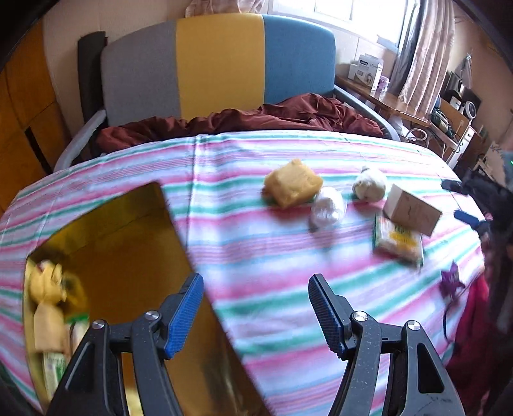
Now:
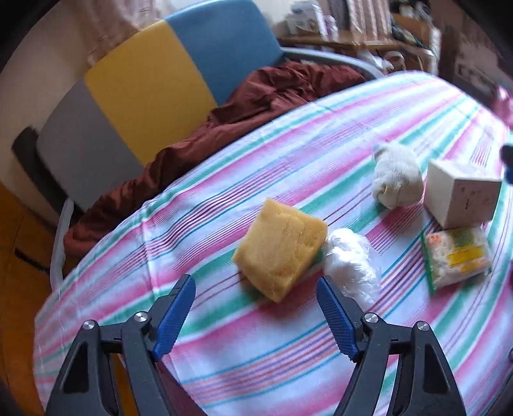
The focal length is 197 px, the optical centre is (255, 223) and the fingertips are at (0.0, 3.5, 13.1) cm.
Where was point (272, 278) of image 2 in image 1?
[287, 189]
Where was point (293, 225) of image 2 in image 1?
[307, 173]
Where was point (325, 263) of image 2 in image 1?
[314, 200]
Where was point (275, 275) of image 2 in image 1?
[290, 189]
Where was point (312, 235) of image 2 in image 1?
[314, 181]
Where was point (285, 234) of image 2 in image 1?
[301, 174]
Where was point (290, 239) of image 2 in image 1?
[303, 177]
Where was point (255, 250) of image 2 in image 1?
[282, 174]
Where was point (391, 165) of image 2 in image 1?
[368, 175]
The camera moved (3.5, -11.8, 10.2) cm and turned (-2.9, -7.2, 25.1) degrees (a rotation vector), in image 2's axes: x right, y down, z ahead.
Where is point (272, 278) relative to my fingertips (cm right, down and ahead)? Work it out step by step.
Match in image 1: (287, 189)
Lens distortion: small
Corrected for the turn = (287, 189) rotated by (2.9, 7.2, -25.1) degrees = (292, 162)
Disparity in y = 162 - 278 = -116 px
Pixels from centre = 162 - 223 = -61 px
Depth = (focal length × move down - pixels from centre × move ahead) / disparity = (197 × (-11.8) - (-61) × 10.2) / (-116) = (-2324.6 - (-622.2)) / (-116) = -1702.4 / (-116) = 14.7 cm
Right of the camera = (x - centre x) × depth / focal length = (272 - 255) × 14.7 / 197 = 1.3 cm
Down from the camera = (y - centre y) × depth / focal length = (278 - 223) × 14.7 / 197 = 4.1 cm
Offset = (right, down, depth) - fingertips = (1.3, 4.1, 14.7) - (0.0, 3.5, 13.1) = (1.3, 0.6, 1.6) cm
Between the fingers? maybe
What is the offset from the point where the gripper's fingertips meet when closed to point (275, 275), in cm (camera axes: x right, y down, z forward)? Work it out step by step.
Match in image 1: (290, 189)
Lens distortion: small
Corrected for the turn = (290, 189) rotated by (2.9, 7.2, -25.1) degrees = (295, 160)
Disparity in y = 160 - 275 = -115 px
Pixels from centre = 160 - 223 = -63 px
Depth = (focal length × move down - pixels from centre × move ahead) / disparity = (197 × (-11.8) - (-63) × 10.2) / (-115) = (-2324.6 - (-642.6)) / (-115) = -1682 / (-115) = 14.6 cm
Right of the camera = (x - centre x) × depth / focal length = (275 - 255) × 14.6 / 197 = 1.5 cm
Down from the camera = (y - centre y) × depth / focal length = (275 - 223) × 14.6 / 197 = 3.9 cm
Offset = (right, down, depth) - fingertips = (1.5, 3.9, 14.6) - (0.0, 3.5, 13.1) = (1.5, 0.4, 1.5) cm
Between the fingers? maybe
